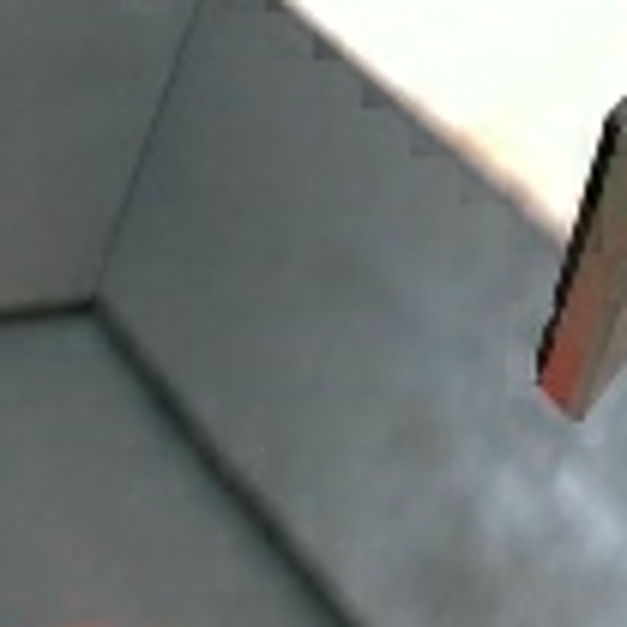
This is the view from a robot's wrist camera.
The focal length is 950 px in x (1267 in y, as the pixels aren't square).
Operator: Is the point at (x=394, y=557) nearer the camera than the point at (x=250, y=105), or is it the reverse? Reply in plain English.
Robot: It looks like the point at (x=394, y=557) is nearer.
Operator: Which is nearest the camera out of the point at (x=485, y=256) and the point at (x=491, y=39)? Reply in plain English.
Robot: The point at (x=485, y=256), by the look of it.
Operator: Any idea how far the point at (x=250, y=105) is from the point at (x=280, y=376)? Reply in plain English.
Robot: Somewhere around 14.6 centimetres.
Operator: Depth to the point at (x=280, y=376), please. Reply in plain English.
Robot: Looks like 51.5 centimetres.
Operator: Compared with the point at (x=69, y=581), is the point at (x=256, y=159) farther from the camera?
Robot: yes
